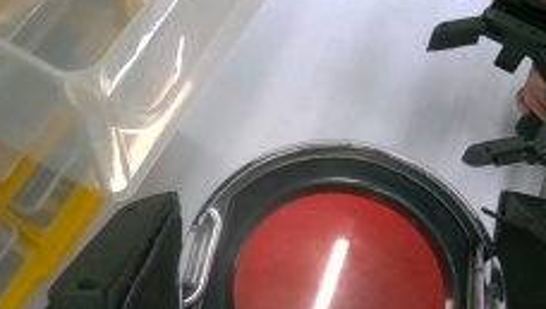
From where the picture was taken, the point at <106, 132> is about 14.1cm away.
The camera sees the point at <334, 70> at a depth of 47.3cm.
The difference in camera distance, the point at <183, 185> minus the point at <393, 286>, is 32.3cm.
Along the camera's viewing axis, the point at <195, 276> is 8.2cm out.
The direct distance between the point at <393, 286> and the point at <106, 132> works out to 9.1cm.
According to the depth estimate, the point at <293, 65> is 46.8cm from the camera.
